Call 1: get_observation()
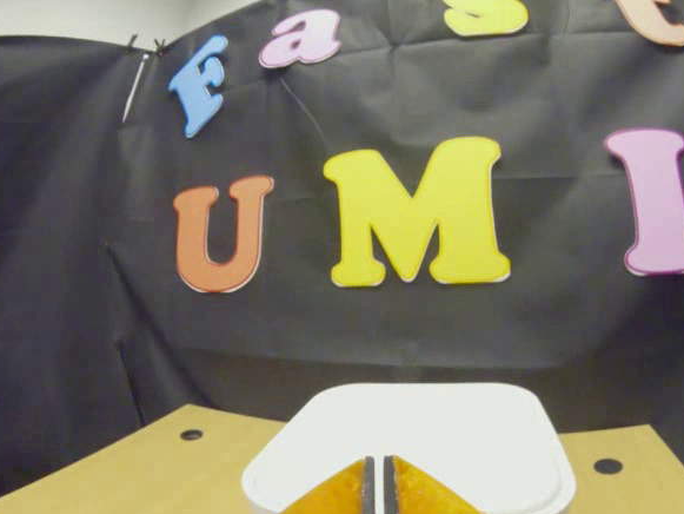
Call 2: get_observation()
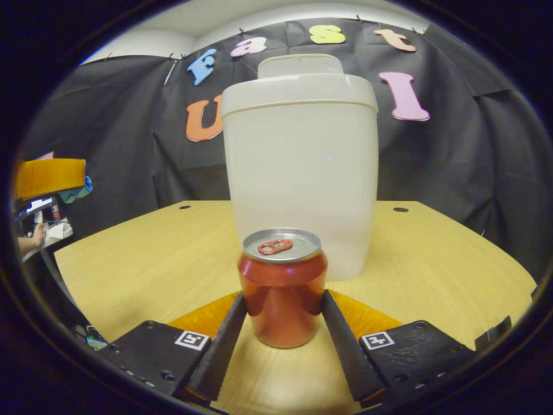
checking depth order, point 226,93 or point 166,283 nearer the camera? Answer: Point 226,93.
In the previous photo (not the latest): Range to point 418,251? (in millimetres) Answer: Approx. 689 mm.
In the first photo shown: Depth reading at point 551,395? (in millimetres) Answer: Approx. 584 mm.
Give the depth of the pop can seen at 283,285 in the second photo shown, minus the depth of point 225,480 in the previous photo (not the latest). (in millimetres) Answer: -451 mm.
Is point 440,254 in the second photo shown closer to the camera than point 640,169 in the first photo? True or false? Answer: True.
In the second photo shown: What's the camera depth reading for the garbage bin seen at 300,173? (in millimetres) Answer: Approx. 210 mm.
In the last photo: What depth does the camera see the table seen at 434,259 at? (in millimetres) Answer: Approx. 235 mm.
